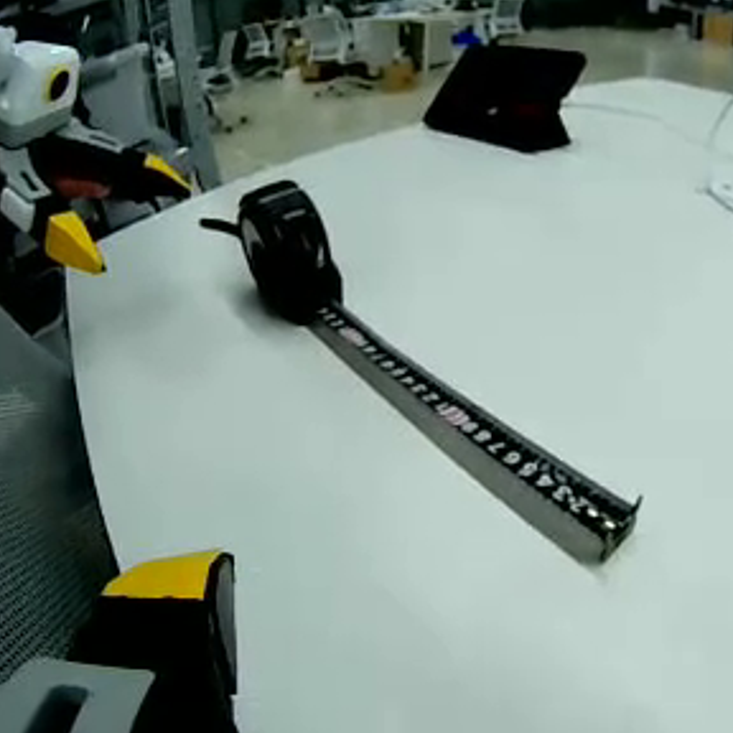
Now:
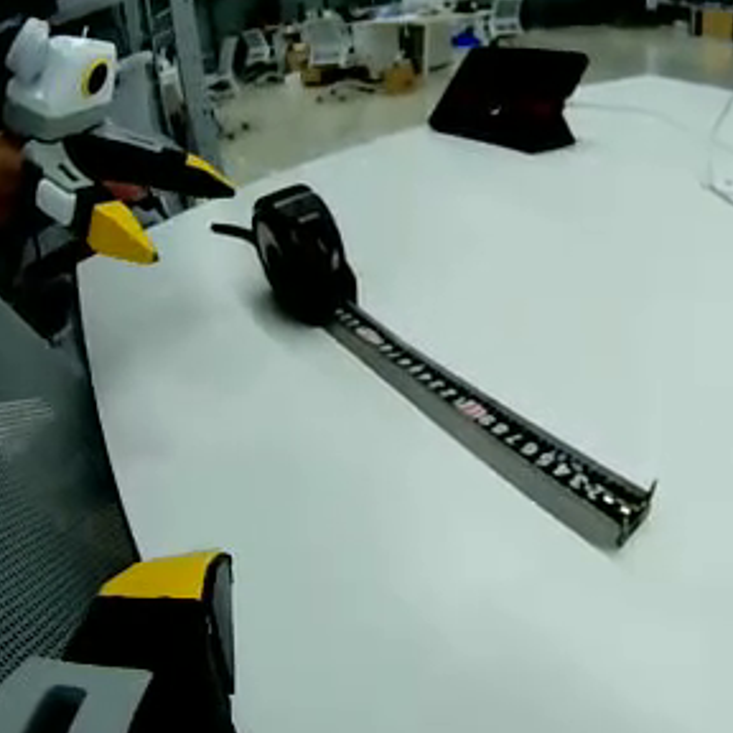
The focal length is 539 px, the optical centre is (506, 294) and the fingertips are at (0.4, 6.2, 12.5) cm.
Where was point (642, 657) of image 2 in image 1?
[624, 674]
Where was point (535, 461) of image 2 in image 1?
[518, 471]
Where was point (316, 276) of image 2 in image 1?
[301, 273]
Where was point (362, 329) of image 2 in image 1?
[346, 330]
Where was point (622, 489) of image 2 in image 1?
[606, 503]
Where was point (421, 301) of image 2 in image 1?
[406, 301]
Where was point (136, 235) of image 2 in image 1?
[86, 247]
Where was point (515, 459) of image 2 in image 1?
[497, 468]
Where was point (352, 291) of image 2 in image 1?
[337, 290]
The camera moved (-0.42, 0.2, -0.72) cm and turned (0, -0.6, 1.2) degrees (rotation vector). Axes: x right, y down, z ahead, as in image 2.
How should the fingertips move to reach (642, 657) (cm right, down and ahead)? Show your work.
In image 1: (624, 674)
Lens distortion: too large to triangulate
Depth by eye ~ 16.2 cm
Right of the camera ~ 5.0 cm
Down from the camera ~ 13.5 cm
Offset = (right, down, depth) - fingertips = (5.0, 13.5, 16.2) - (0.4, 6.2, 12.5) = (4.6, 7.3, 3.7) cm
Between the fingers? no
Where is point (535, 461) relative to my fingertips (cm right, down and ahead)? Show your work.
In image 1: (518, 471)
Lens distortion: small
Without the rotation = (518, 471) rotated by (0, 0.6, -1.2) degrees = (527, 471)
Shift in y = 471 - 461 = 10 px
Pixels from centre = 471 - 294 = 177 px
Depth = (focal length * move down - pixels from centre * move ahead) / shift = (539 * 0.2 - 177 * (-0.72)) / 10 = (107.8 - (-127.44)) / 10 = 235.24 / 10 = 23.5 cm
Right of the camera ~ 1.3 cm
Down from the camera ~ 7.6 cm
Offset = (right, down, depth) - fingertips = (1.3, 7.6, 23.5) - (0.4, 6.2, 12.5) = (0.9, 1.4, 11.0) cm
Between the fingers? no
